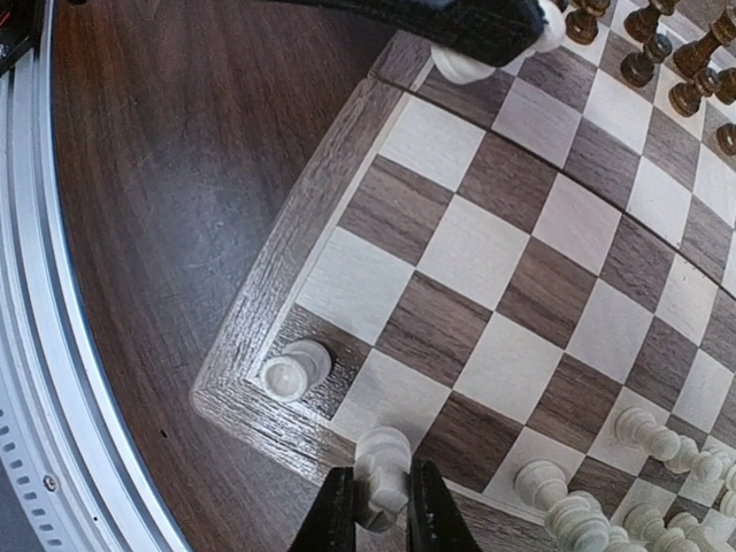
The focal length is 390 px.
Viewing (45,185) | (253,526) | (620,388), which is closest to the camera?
(620,388)

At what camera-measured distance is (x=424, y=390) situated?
12.7cm

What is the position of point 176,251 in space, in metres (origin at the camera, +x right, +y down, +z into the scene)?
(-0.089, -0.010, 0.161)

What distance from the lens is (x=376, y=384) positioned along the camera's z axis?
5.03 inches

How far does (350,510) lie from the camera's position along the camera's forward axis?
70 mm

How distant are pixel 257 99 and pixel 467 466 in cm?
17.9

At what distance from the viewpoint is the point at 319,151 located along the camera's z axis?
0.135 m

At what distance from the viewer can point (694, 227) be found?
0.413 ft

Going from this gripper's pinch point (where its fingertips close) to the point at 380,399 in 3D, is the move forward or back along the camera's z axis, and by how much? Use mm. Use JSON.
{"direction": "forward", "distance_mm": 35}

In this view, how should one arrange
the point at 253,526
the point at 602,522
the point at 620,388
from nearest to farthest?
the point at 602,522 < the point at 620,388 < the point at 253,526

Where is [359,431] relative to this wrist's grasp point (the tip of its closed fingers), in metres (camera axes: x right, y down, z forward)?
(-0.007, 0.000, 0.034)

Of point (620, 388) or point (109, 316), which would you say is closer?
point (620, 388)

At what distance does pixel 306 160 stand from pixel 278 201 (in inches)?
0.84

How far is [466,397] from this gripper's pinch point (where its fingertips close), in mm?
47

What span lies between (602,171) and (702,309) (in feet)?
0.241

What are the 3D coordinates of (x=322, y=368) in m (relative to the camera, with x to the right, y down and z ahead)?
(-0.016, 0.031, 0.122)

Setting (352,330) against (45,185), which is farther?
(45,185)

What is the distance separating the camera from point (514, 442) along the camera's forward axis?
4.86 inches

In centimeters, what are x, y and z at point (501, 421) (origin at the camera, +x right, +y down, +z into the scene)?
(4.5, 5.2, 12.4)

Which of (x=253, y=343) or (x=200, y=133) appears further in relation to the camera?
(x=200, y=133)

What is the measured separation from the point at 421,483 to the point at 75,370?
0.605 ft

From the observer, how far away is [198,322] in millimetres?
157

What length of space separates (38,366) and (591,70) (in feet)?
1.035

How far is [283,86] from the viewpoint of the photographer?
0.166 m

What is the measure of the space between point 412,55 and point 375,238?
75 millimetres

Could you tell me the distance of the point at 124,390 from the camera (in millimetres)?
156

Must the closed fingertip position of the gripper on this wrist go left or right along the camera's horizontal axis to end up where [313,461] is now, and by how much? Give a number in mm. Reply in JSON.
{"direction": "left", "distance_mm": 23}
